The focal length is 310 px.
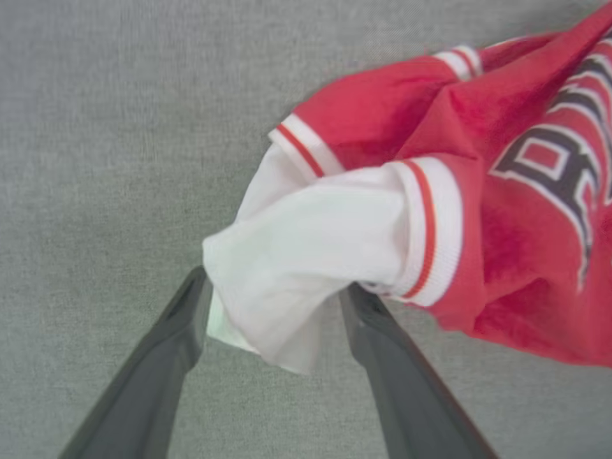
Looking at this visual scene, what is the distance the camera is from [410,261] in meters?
0.091

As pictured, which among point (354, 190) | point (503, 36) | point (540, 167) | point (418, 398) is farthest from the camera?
point (503, 36)

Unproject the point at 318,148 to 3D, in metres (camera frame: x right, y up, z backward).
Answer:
(0.006, 0.039, -0.155)

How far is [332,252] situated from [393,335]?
0.029 meters

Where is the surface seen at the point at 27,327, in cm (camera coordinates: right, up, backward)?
(-15.8, -5.6, -15.9)

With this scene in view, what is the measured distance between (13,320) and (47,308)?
0.023 m

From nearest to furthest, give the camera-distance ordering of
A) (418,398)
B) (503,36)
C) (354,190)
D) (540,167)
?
(418,398) < (354,190) < (540,167) < (503,36)

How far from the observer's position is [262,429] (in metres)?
0.174

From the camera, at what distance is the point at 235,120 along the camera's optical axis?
0.558ft

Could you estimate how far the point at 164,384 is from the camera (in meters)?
0.065

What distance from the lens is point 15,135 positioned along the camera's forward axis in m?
0.163

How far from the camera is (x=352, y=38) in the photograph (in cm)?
17.8

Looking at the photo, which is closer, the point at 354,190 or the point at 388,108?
the point at 354,190

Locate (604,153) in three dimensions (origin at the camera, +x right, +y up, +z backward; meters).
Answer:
(0.107, 0.027, -0.117)

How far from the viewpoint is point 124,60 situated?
0.168 metres

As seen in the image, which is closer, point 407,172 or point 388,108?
point 407,172

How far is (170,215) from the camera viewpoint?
16.5 centimetres

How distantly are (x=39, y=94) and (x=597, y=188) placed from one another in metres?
0.267

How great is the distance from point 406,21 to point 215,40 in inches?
4.24

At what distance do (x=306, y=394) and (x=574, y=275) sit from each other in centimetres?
13.7

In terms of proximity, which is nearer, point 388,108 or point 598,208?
point 598,208

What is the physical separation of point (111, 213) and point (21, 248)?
58 millimetres

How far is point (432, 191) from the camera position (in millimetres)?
94
